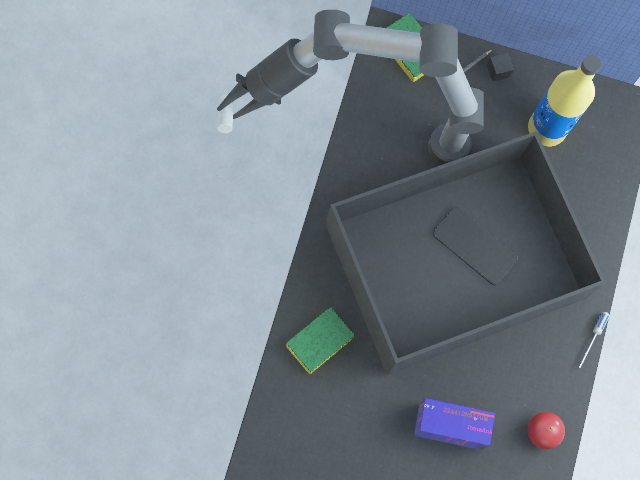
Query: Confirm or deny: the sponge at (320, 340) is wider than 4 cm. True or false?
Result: True
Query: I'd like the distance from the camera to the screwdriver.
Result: 225 cm
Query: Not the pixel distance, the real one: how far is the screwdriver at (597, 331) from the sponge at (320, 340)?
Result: 51 cm
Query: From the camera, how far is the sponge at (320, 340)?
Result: 220 cm
